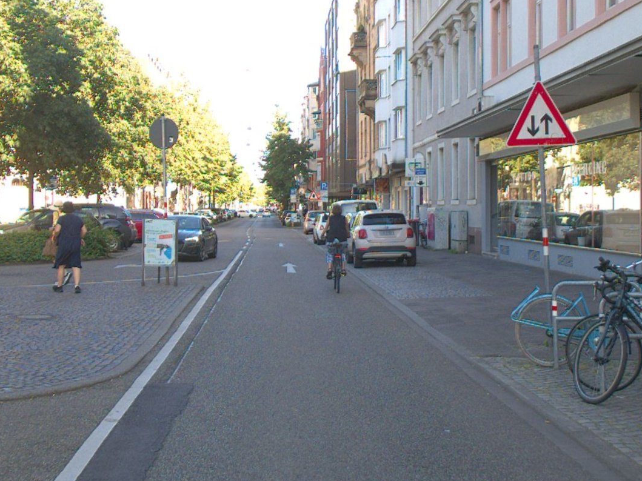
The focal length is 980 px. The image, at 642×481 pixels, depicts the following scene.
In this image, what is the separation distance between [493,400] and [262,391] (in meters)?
2.00

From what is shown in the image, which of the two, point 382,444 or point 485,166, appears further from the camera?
point 485,166

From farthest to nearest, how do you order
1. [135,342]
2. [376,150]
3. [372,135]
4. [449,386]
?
[372,135], [376,150], [135,342], [449,386]

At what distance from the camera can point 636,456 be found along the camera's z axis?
652 cm

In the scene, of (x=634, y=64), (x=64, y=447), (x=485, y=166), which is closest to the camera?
(x=64, y=447)

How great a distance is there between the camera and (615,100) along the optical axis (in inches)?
736

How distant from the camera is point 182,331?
42.0 ft

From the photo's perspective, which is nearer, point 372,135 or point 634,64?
point 634,64

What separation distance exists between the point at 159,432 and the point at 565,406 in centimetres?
344

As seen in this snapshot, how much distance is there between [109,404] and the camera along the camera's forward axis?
7848mm

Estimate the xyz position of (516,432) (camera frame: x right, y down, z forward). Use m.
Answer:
(1.43, 1.34, 7.22)

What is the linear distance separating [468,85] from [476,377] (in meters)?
25.0

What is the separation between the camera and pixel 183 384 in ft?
29.1

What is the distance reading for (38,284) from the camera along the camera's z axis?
20.1 metres

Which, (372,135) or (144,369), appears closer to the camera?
(144,369)

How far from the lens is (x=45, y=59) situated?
1216 inches

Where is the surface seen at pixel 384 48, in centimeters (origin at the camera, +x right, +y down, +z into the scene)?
(362, -1048, 5556)

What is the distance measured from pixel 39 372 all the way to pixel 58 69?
25.1 m

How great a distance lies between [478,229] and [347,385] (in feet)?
78.3

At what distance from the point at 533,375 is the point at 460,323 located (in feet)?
14.5

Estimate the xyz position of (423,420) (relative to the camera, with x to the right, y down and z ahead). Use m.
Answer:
(0.78, 1.31, 7.50)

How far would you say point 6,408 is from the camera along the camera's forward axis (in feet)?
25.2

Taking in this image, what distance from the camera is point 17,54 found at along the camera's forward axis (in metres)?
30.5
